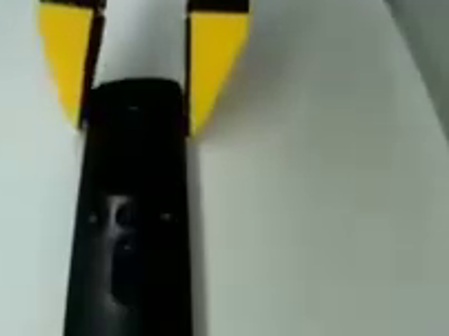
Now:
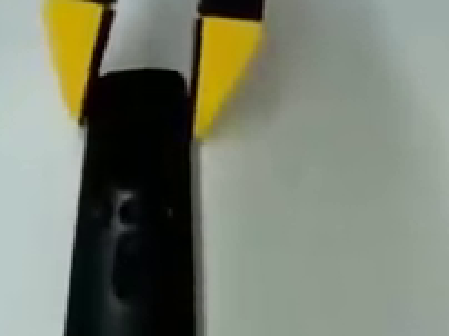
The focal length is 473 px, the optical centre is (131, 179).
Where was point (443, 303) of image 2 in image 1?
out of view
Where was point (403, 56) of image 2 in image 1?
hidden
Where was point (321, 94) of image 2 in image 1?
out of view
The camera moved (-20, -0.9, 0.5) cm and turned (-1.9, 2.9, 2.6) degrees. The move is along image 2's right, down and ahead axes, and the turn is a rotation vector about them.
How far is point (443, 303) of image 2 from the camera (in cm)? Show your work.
Match in image 1: out of view, so can't triangulate
Estimated depth ≈ 14.6 cm
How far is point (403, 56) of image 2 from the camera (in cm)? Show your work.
Match in image 1: hidden, so can't triangulate
Estimated depth ≈ 22.2 cm
